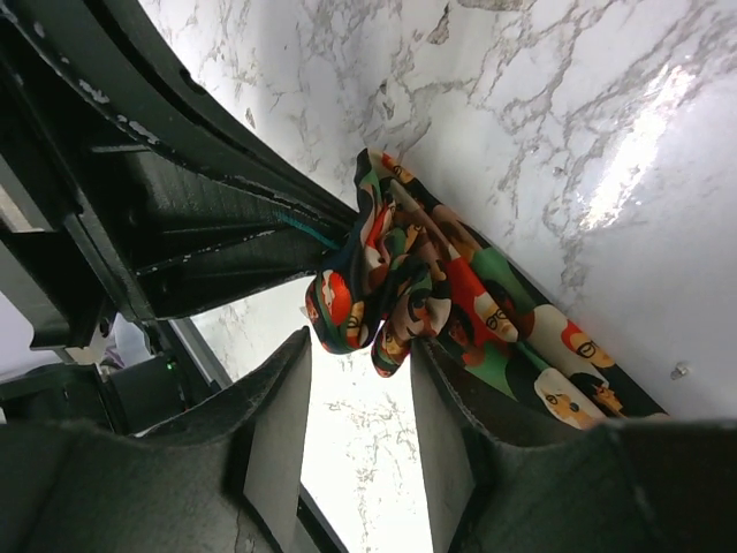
Align with the fabric at (412, 270): left or right?
right
What depth does the camera see the fabric at (412, 270) at? [centimetres] A rough figure will do.
14
